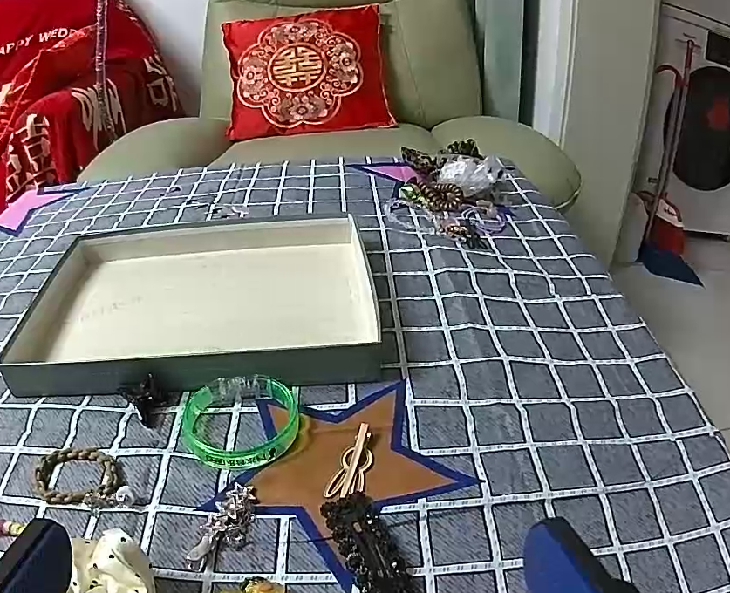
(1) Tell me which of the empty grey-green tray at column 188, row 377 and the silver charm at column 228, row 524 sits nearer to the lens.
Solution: silver charm
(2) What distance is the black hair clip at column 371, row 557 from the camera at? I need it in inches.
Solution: 10.2
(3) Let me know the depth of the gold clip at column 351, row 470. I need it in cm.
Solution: 31.2
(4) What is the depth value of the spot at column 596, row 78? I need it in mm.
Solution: 1277
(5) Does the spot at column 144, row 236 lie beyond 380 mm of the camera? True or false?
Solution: true
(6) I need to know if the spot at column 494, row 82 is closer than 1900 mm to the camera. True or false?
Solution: true
